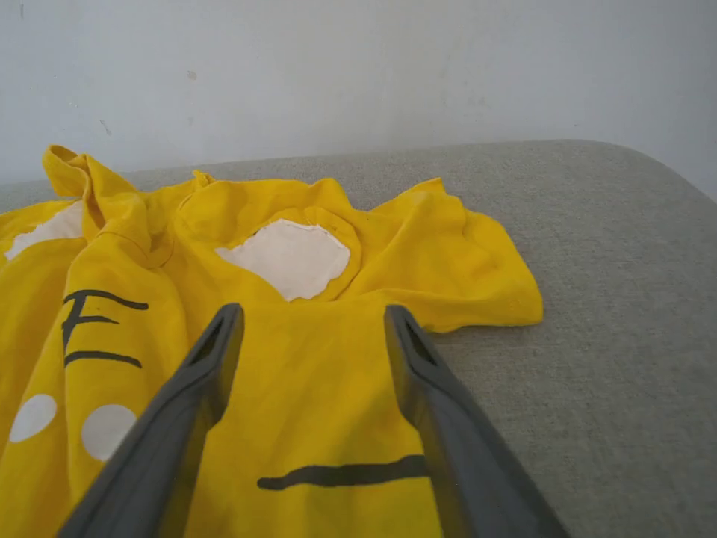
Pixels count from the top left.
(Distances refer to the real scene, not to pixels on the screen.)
**Question:** Any idea how far the spot at pixel (478,244) is from the spot at pixel (361,400)?
**Answer:** 0.130 m.

**Question:** Distance from camera: which is greater, the spot at pixel (478,395) or the spot at pixel (478,244)?
**Answer:** The spot at pixel (478,244).

**Question:** Using depth, how far is the spot at pixel (478,395) from the spot at pixel (46,298)?
**Answer:** 0.208 m.

**Question:** Looking at this photo, is the spot at pixel (361,400) or the spot at pixel (46,298) farther from where the picture was taken?
**Answer:** The spot at pixel (46,298).

